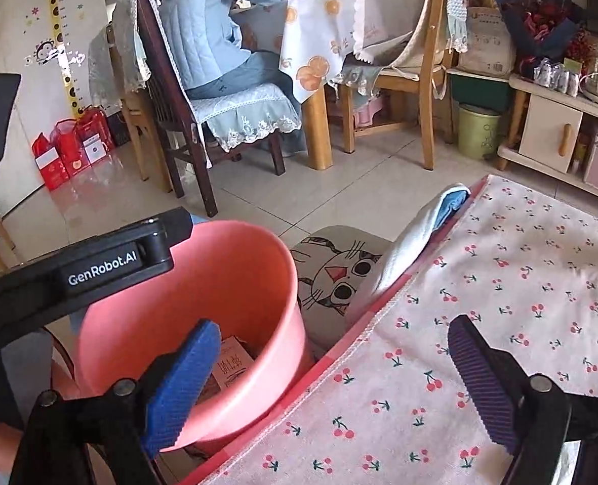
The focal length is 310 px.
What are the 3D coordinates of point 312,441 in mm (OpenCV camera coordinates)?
(5, 137, 183)

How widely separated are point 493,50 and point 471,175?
0.613 metres

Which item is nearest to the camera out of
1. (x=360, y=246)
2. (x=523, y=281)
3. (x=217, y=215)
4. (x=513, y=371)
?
(x=513, y=371)

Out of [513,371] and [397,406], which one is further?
[397,406]

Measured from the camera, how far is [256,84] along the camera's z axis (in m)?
1.113

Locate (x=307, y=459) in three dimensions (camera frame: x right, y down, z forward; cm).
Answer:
(0.1, 14.7, 17.4)

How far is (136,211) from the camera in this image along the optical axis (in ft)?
4.732

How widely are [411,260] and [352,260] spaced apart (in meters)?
0.284

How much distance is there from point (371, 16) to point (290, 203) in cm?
84.5

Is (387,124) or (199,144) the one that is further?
(387,124)

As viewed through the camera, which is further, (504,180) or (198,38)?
(198,38)

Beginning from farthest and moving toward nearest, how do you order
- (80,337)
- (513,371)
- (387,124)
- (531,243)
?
(387,124), (531,243), (80,337), (513,371)

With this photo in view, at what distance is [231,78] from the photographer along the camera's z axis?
3.440 ft

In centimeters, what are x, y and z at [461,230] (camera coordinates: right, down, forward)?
(18.2, -1.3, 31.7)

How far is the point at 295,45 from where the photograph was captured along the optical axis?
1.004 metres

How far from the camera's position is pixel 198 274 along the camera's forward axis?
1.109 ft

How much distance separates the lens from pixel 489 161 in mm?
1259

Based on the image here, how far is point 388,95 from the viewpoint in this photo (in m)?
1.687

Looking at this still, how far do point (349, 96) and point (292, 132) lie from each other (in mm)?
323

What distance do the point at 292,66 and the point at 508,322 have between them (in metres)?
1.129

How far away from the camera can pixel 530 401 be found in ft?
0.186

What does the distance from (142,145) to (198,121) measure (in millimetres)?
1040

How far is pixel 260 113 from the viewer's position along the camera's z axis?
114.3cm
